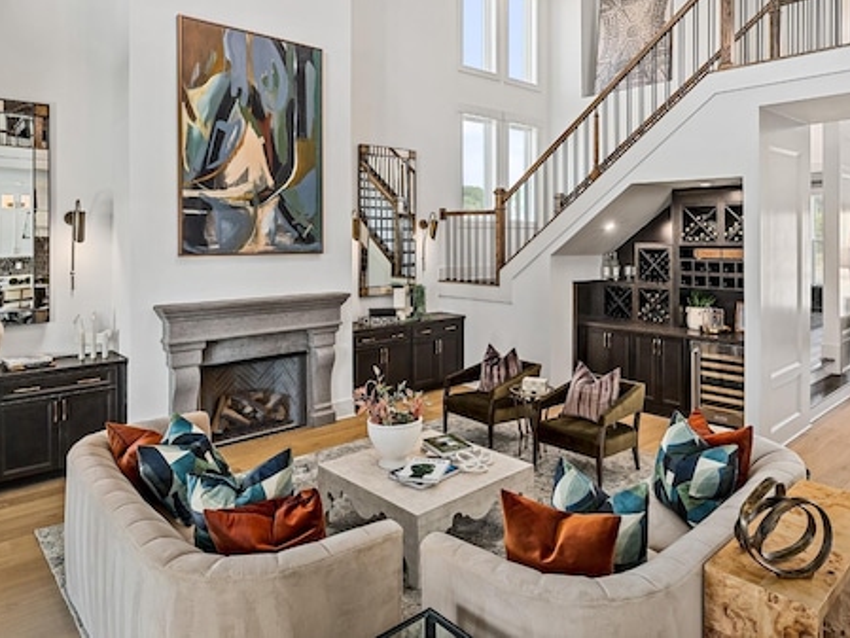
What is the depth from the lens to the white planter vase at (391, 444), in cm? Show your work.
Edges: (368, 436), (423, 436)
Real size parallel to the image plane: about 32.0 cm
Size in the image = 423 - 368 = 55 px
Focal length: about 650 px
Distance = focal length * real size / size in the image = 650 * 32.0 / 55 = 378.2 cm
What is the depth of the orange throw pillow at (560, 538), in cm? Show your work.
Edges: (503, 526), (614, 551)
Real size parallel to the image plane: about 37.0 cm
Size in the image = sqrt((614 - 503)^2 + (551 - 526)^2) = 114 px
Distance = focal length * real size / size in the image = 650 * 37.0 / 114 = 211.0 cm
